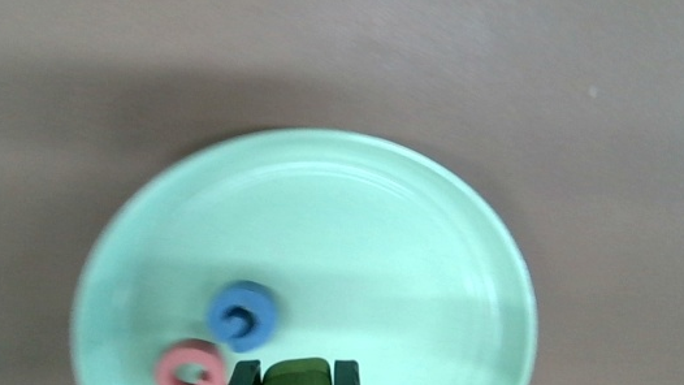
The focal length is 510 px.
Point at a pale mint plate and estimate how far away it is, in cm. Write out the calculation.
Location: (394, 273)
Opposite edges: (78, 291), (529, 281)
Size in the image = √((529 − 78)² + (291 − 281)²) = 451 px
Physical size ≈ 18.6 cm
Distance = focal length × physical size / size in the image = 510 × 18.6 / 451 = 21.0 cm
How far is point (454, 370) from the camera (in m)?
0.241
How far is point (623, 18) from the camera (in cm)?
20.8
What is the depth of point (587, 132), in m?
0.220
